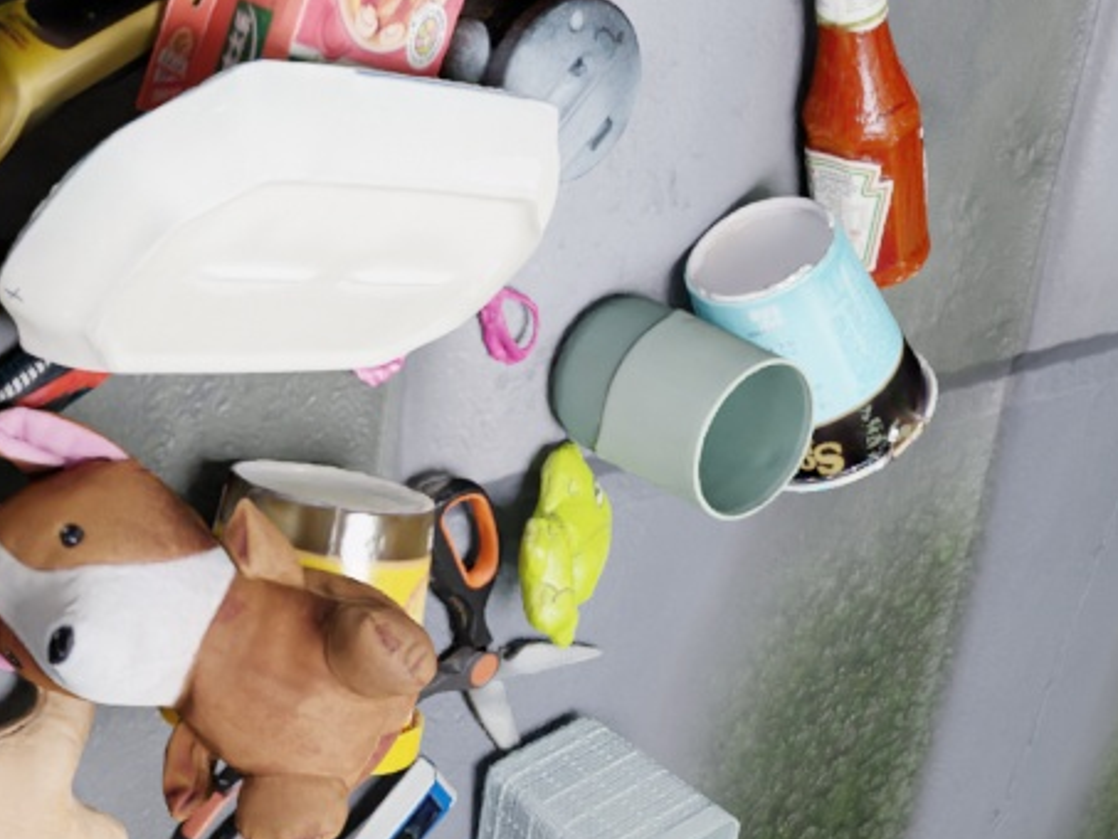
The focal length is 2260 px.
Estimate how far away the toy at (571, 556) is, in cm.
112.4
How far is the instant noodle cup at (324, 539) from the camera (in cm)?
99.8
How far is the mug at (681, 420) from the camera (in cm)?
110.7
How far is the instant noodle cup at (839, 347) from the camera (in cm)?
114.5
